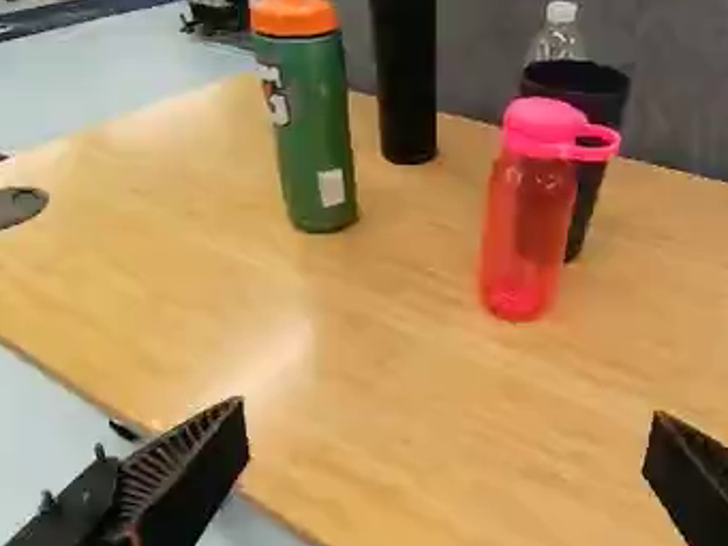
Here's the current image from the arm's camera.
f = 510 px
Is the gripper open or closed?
It's wide open.
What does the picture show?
A robot gripper's black fingers are in front of a light wooden table holding several drink containers, including a green bottle with an orange lid and a see-through red one with a pink lid.
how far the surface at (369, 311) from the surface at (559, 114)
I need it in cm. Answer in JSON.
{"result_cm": 21.8}
